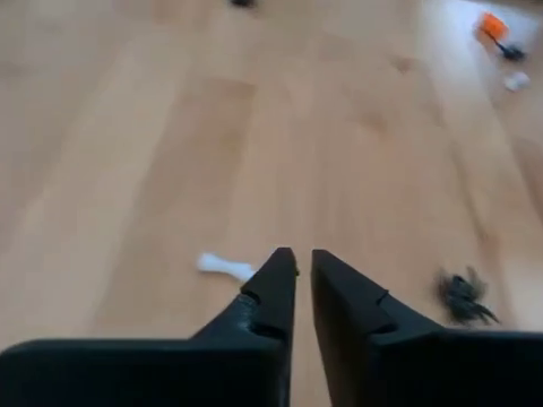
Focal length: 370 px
Question: In terms of distance to the camera, which is greater: the small white bone near (x=223, y=268) or the surface at (x=136, y=41)?
Answer: The surface at (x=136, y=41)

Question: How much larger is the depth of the surface at (x=508, y=228) than that of the black plastic spider near (x=468, y=296)?
Answer: About 35 millimeters

Question: Which would the camera see as farther away: the surface at (x=220, y=103) or the surface at (x=123, y=297)?
Answer: The surface at (x=220, y=103)

Question: How far do you reckon the surface at (x=137, y=171) is from the small white bone near (x=223, y=268)?
Answer: About 71 millimeters

